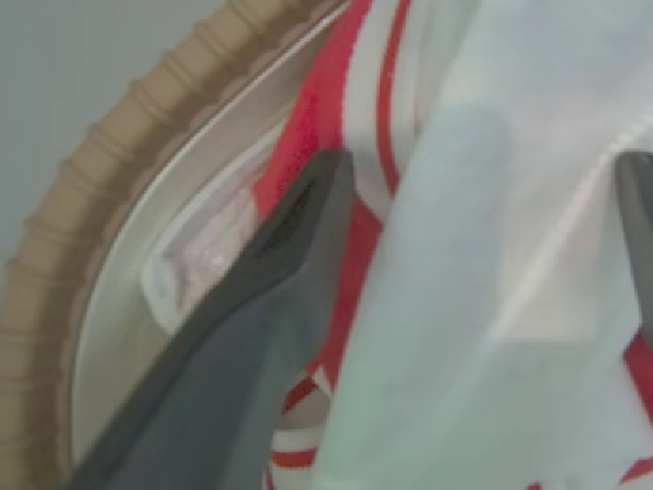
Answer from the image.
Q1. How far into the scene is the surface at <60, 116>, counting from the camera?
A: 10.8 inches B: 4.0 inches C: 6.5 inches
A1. A: 10.8 inches

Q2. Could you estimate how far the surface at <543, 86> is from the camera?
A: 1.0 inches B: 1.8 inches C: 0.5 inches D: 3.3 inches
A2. D: 3.3 inches

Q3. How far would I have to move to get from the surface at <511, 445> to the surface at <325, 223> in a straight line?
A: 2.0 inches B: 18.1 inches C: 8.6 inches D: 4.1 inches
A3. A: 2.0 inches

